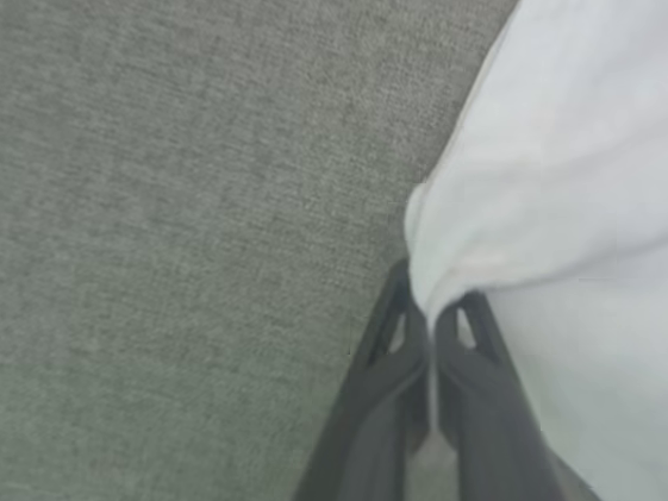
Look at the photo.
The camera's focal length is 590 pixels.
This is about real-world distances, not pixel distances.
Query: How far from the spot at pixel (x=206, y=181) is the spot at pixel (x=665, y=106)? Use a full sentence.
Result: The straight-line distance between the spot at pixel (x=665, y=106) and the spot at pixel (x=206, y=181) is 108 millimeters.
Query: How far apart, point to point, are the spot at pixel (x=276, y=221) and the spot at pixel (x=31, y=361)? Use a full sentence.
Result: A string stretched from the spot at pixel (x=276, y=221) to the spot at pixel (x=31, y=361) would measure 53 millimeters.
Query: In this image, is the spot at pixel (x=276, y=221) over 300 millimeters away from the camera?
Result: Nope
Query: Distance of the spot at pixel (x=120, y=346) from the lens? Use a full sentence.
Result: Along the camera's viewing axis, the spot at pixel (x=120, y=346) is 126 millimeters out.
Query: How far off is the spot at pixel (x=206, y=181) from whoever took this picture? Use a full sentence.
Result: The picture puts the spot at pixel (x=206, y=181) at a depth of 130 millimeters.
